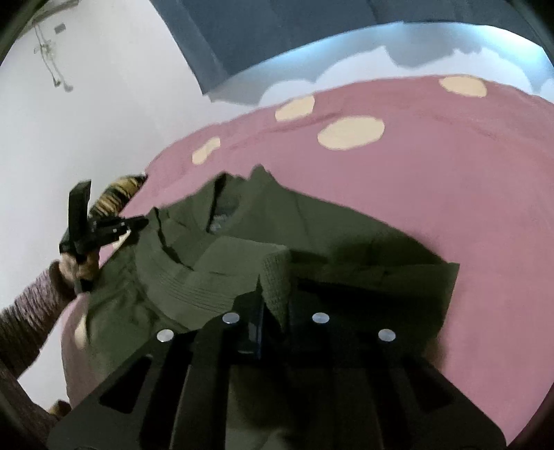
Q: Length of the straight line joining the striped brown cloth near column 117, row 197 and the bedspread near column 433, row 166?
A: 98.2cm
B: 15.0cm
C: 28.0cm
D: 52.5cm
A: A
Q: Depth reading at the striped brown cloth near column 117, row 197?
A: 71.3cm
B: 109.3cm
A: A
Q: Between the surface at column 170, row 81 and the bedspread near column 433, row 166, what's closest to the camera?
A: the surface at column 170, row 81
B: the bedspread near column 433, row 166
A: B
